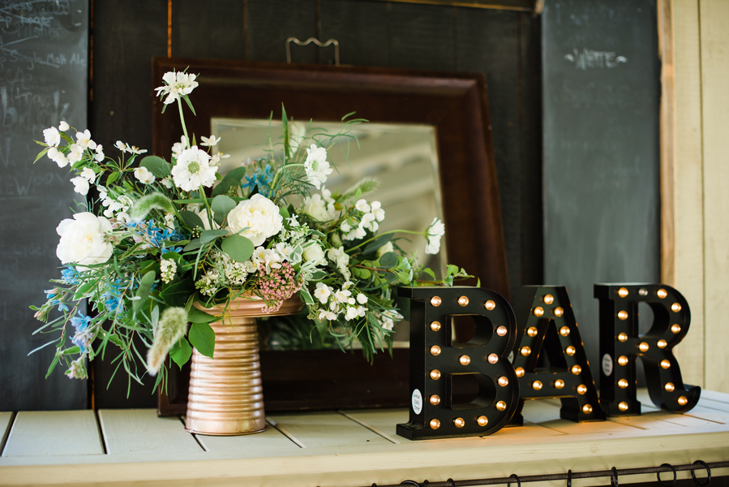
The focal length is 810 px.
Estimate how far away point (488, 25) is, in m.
1.553
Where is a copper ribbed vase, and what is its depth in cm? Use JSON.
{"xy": [230, 372], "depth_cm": 119.1}
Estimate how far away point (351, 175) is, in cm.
142.1
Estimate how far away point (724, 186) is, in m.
1.576
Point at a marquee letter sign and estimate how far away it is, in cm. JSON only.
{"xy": [459, 363], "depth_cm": 118.6}
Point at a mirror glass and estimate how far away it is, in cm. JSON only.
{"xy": [355, 165], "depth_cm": 142.5}
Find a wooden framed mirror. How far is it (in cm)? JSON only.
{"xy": [376, 107], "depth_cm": 146.0}
